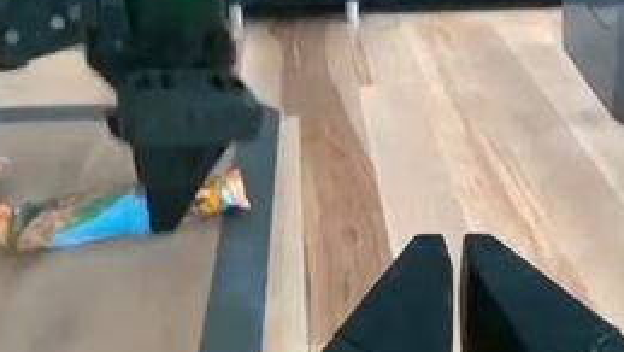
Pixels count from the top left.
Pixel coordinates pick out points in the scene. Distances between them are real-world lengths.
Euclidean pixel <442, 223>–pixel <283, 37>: 32 centimetres
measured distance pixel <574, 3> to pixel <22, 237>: 44 centimetres
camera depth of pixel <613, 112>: 52 centimetres
